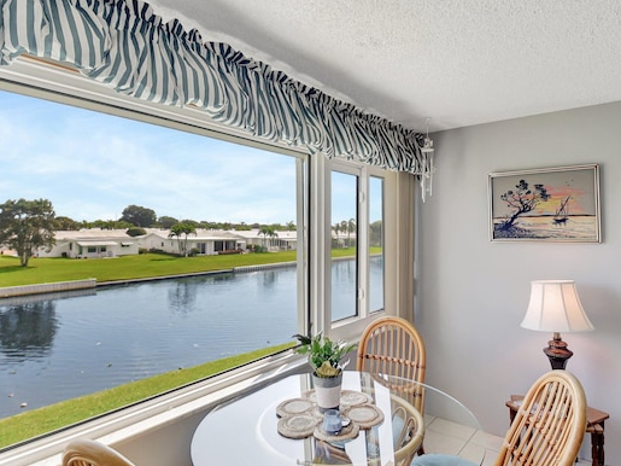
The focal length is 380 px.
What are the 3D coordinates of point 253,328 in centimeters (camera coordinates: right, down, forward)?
(-34, 58, 230)

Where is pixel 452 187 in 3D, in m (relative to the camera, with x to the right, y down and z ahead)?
(1.18, -0.37, 3.12)

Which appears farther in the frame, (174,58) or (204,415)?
(204,415)

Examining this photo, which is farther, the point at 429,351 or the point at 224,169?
the point at 429,351

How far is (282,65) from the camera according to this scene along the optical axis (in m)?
1.98

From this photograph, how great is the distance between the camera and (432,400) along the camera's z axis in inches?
81.7

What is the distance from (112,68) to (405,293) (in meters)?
2.60

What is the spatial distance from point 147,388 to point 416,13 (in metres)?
1.98

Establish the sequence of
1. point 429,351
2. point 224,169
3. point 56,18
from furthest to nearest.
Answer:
point 429,351
point 224,169
point 56,18

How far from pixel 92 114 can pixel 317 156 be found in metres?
1.36

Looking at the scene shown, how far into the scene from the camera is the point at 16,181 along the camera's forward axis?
1.40m

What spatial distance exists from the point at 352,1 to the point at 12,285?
5.28 ft

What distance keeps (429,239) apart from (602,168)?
1.28 meters

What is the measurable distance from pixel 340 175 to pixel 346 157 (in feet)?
1.22

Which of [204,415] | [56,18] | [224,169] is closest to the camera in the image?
[56,18]

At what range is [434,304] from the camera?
320cm

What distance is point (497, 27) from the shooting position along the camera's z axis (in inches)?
62.7

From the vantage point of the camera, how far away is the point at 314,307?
2.59 metres

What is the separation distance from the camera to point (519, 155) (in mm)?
2821

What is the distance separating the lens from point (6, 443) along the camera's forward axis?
1.36 meters

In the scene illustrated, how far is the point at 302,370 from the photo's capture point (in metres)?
2.38

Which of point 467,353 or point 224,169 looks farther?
point 467,353

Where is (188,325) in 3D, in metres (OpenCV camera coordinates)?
(-0.62, 0.47, 1.96)
